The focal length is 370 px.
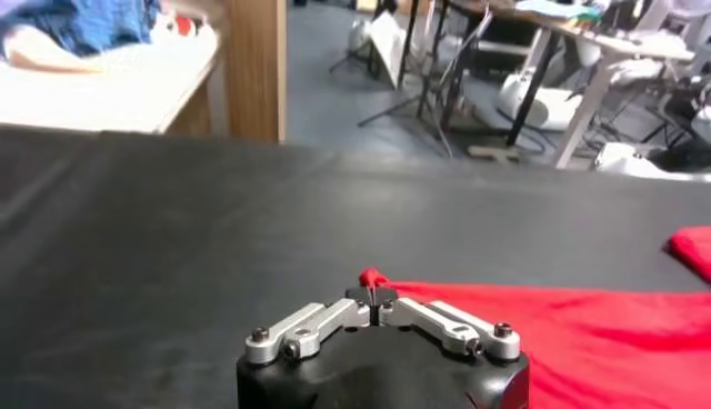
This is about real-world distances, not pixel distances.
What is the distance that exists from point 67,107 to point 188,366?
1.243 ft

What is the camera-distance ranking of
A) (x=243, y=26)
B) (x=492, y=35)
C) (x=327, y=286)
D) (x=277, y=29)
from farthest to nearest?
(x=492, y=35) → (x=243, y=26) → (x=277, y=29) → (x=327, y=286)

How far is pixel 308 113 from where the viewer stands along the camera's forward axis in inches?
94.60

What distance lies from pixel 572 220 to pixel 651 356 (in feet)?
0.452

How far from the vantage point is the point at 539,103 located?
2.482 m

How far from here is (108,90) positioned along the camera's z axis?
0.461m

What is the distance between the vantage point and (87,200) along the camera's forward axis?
0.290m

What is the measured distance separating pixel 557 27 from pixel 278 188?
158.4 centimetres

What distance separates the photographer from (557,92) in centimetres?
250.1

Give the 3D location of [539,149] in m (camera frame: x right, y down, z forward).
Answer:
(1.203, -0.371, 2.388)

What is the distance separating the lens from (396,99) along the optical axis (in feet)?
9.135

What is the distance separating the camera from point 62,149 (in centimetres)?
33.9

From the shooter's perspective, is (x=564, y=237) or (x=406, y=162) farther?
(x=406, y=162)

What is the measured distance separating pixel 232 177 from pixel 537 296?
0.914ft

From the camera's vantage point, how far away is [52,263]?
23.9 centimetres

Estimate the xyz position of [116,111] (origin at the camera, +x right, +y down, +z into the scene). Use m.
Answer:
(-0.283, -0.111, 0.426)

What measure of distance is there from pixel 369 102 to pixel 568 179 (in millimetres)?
2377

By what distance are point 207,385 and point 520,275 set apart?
23.7cm

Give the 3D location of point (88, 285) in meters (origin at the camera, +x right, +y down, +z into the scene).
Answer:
(-0.170, 0.050, 0.230)

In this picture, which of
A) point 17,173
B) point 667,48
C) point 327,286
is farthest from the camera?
point 667,48

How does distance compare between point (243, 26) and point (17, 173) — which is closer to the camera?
point (17, 173)

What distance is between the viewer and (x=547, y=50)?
2.037 metres

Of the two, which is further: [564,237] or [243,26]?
[243,26]
